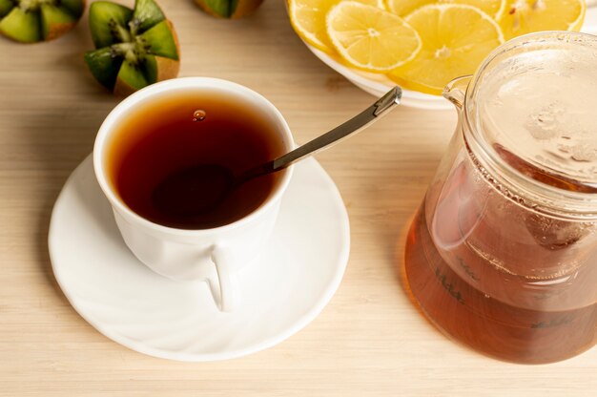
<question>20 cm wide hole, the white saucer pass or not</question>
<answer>Yep</answer>
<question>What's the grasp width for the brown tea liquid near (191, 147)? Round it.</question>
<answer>8 cm</answer>
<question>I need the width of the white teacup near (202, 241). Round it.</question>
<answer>10 cm</answer>
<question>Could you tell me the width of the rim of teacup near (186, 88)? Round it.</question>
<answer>9 cm</answer>
